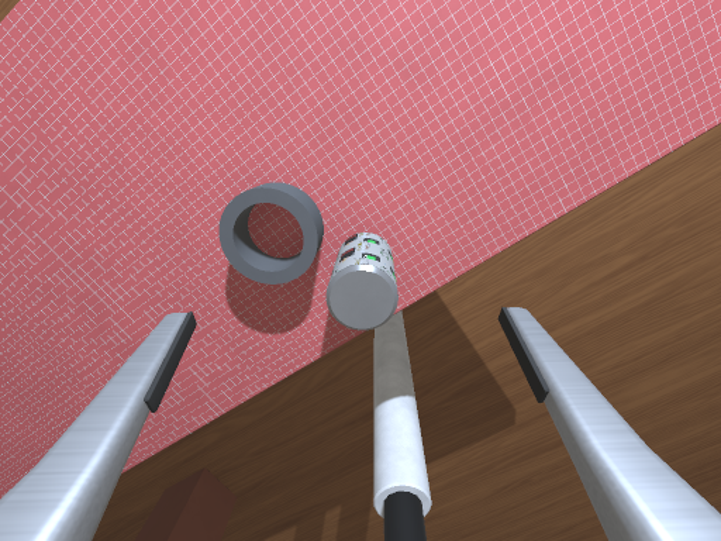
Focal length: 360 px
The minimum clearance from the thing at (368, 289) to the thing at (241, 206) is 2 cm.
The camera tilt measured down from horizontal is 70 deg.
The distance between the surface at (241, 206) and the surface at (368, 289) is 16 cm.
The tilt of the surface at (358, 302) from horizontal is 0 deg.
